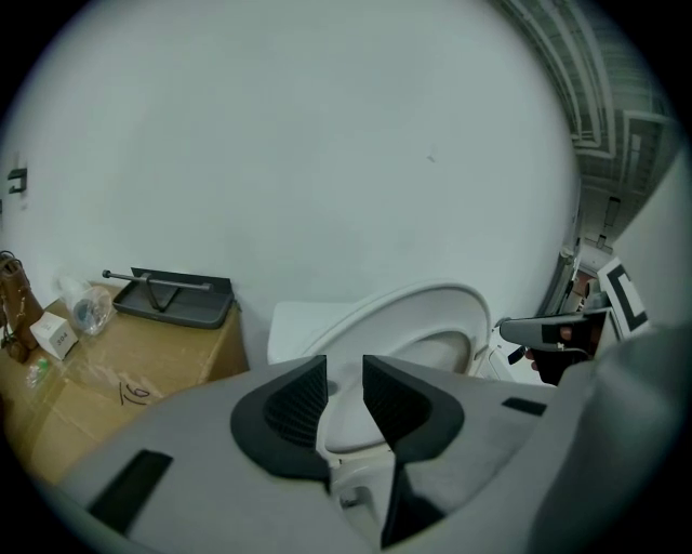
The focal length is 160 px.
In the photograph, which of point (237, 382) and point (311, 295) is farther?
point (311, 295)

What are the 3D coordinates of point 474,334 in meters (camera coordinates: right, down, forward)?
(0.206, 0.092, 0.214)

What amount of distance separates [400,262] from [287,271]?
0.260 m

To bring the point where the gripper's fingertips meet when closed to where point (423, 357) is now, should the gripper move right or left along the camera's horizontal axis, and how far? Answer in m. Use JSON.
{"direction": "right", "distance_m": 0.092}

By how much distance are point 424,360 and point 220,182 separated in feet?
1.402

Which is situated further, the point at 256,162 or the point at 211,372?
the point at 256,162

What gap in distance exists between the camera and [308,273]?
336 mm

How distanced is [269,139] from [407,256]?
14.76 inches

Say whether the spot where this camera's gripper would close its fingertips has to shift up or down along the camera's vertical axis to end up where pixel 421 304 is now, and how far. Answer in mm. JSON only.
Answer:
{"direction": "up", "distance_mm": 25}

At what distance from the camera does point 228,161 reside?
0.697 ft

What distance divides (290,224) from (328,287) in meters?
0.153

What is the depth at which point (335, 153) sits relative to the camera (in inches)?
10.08

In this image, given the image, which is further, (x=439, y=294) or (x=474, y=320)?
(x=474, y=320)

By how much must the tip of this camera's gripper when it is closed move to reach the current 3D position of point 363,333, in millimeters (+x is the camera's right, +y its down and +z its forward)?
(10, -1, 37)

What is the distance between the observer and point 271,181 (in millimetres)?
249

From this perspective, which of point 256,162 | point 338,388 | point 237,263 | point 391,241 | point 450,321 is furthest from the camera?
point 391,241

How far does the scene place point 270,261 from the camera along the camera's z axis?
1.005ft

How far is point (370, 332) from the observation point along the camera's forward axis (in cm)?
14.9

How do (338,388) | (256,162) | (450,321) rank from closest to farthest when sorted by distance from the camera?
(338,388) < (450,321) < (256,162)

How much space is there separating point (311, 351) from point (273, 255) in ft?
0.753

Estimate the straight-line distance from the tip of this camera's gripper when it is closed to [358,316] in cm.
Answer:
3.6

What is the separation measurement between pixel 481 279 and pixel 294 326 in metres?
0.656

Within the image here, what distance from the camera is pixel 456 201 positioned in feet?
1.180

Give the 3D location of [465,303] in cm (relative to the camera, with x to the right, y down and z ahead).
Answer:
(15.6, 3.4, 18.3)

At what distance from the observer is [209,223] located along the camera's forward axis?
0.799ft

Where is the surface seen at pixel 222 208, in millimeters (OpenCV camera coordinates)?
(-221, -125, 241)

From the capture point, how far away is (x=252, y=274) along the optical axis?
307 millimetres
